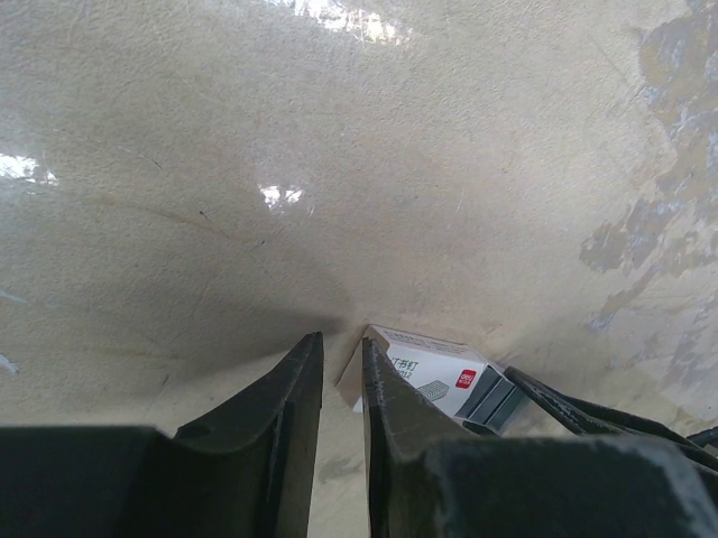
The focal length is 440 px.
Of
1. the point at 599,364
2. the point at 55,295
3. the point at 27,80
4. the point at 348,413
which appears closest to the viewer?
the point at 27,80

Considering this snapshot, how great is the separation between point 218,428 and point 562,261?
0.17m

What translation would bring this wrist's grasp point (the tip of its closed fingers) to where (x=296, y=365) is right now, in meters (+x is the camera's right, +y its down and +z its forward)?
(-0.009, -0.001, -0.039)

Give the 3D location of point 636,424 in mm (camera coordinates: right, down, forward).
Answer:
(125, 70, 200)

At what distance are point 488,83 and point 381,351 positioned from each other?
3.60 inches

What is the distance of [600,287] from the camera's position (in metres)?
0.22

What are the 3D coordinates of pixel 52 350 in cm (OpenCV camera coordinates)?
(-8.5, 2.1, 11.7)

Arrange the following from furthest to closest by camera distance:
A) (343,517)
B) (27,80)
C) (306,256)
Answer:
(343,517)
(306,256)
(27,80)

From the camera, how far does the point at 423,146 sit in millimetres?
140

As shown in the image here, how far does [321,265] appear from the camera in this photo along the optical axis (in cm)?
14.3

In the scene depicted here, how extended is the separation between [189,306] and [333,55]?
8.2cm

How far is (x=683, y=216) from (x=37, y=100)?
27.5 centimetres

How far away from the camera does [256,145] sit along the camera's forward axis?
0.12 meters

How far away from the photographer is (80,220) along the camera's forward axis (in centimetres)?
10.6

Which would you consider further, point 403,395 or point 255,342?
point 255,342

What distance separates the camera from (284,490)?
0.224ft

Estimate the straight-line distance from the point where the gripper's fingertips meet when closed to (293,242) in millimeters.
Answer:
39

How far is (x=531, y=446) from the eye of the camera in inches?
1.30

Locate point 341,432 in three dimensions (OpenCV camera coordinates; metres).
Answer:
(-0.010, 0.068, 0.185)

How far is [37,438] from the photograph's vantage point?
3.3 centimetres

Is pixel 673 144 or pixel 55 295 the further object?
pixel 673 144

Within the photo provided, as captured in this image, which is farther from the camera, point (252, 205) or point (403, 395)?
point (252, 205)

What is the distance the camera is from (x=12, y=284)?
106 mm

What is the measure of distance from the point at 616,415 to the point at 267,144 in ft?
0.64

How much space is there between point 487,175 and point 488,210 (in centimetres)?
1.4

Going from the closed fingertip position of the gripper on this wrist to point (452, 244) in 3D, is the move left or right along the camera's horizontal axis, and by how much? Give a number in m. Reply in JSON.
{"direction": "right", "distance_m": 0.041}

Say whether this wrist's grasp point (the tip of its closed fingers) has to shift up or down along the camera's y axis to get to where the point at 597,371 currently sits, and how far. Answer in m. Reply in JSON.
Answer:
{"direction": "down", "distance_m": 0.036}
